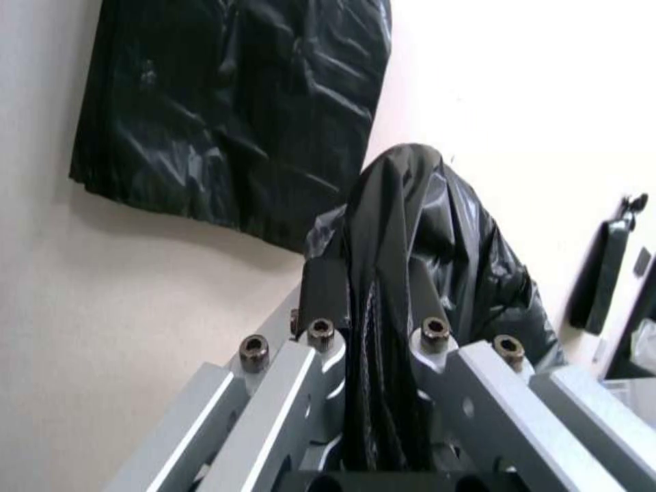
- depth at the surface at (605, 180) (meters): 1.05
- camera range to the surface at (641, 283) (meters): 1.49
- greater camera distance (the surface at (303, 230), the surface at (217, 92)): surface at (303, 230)
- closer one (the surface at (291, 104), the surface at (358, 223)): surface at (358, 223)
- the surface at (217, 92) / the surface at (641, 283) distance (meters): 1.92
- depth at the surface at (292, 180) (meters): 0.41
